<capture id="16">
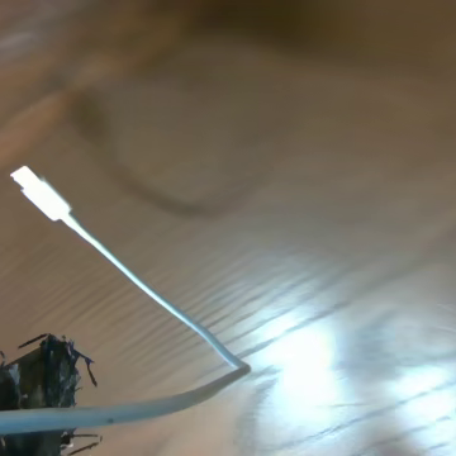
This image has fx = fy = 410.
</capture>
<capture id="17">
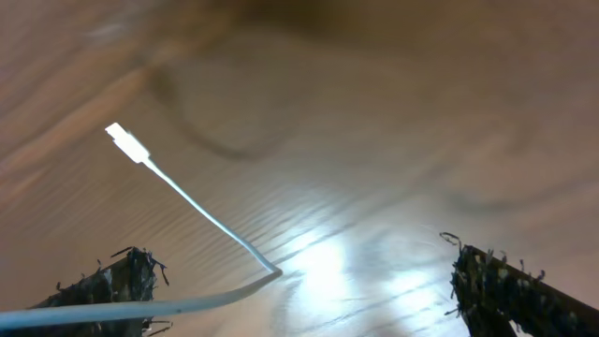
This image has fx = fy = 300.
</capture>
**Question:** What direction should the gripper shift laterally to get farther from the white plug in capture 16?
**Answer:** Right

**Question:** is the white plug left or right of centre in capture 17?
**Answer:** Left

